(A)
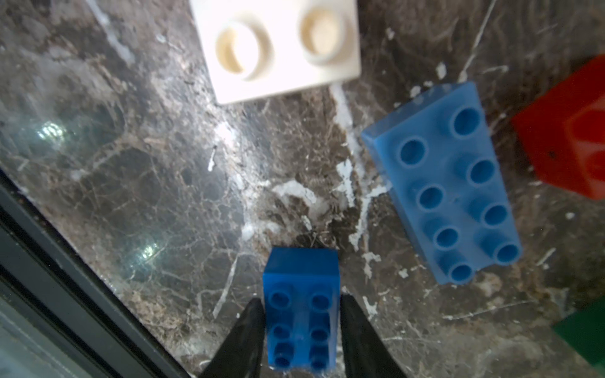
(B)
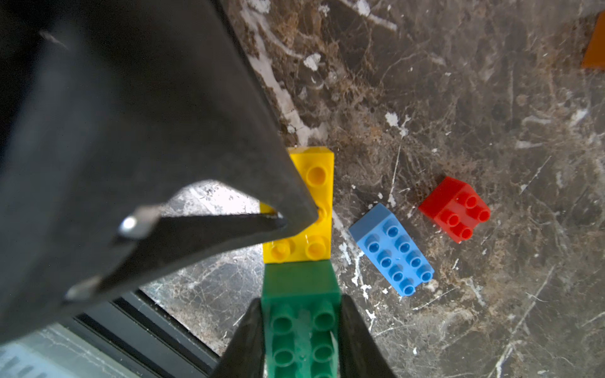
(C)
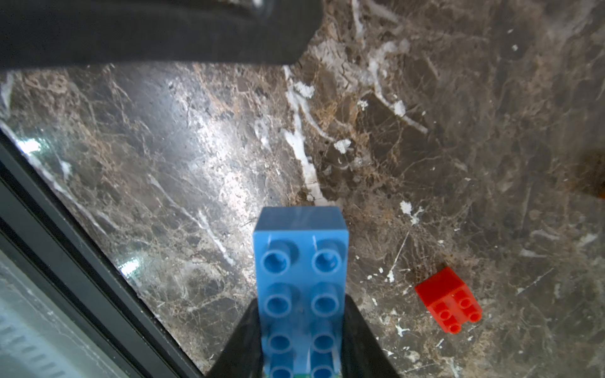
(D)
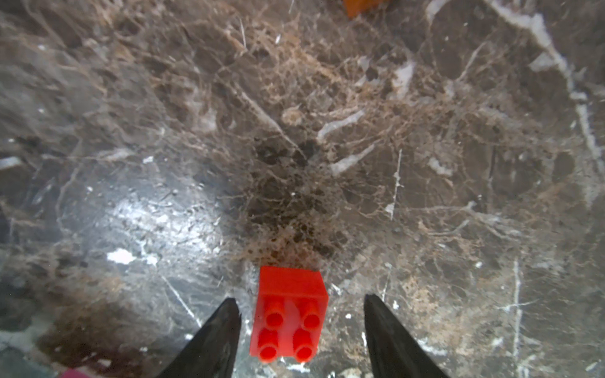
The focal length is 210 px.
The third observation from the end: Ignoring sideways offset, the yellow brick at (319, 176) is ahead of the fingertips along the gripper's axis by 16 millimetres.
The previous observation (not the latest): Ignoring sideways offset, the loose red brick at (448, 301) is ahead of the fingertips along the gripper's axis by 43 millimetres.
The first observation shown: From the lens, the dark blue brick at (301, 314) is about 89 millimetres away.
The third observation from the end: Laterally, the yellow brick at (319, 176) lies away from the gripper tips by 6 millimetres right.
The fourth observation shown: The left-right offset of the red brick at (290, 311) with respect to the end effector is 6 millimetres left.
